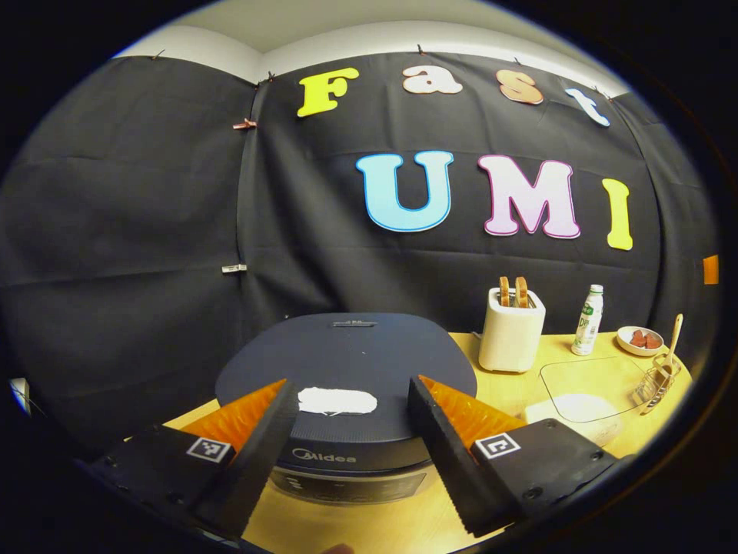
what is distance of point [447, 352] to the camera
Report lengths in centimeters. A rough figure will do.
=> About 22 cm.
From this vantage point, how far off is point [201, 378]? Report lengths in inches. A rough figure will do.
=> The depth is 26 in.
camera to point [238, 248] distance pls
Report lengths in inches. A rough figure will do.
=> 35 in from the camera.
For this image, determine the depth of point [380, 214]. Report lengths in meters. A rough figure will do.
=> Estimated at 0.80 m.
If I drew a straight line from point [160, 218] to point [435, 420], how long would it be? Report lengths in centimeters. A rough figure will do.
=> 89 cm
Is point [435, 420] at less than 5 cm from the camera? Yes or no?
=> No
